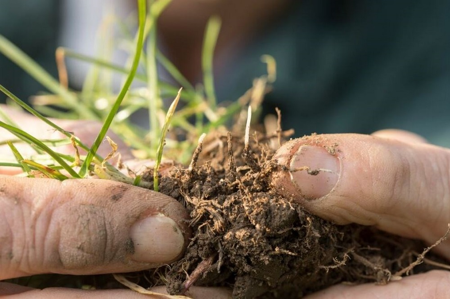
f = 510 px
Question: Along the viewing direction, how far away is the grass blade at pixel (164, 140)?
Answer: I'd estimate 11.8 centimeters.

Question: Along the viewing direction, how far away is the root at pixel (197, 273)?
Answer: I'd estimate 11.5 centimeters.

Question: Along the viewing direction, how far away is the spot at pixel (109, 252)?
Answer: I'd estimate 11.2 centimeters.

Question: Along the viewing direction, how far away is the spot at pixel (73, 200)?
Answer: I'd estimate 11.1 centimeters.

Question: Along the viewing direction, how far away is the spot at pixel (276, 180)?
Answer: I'd estimate 11.7 centimeters.

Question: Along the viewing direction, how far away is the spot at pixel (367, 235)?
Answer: I'd estimate 14.0 centimeters.

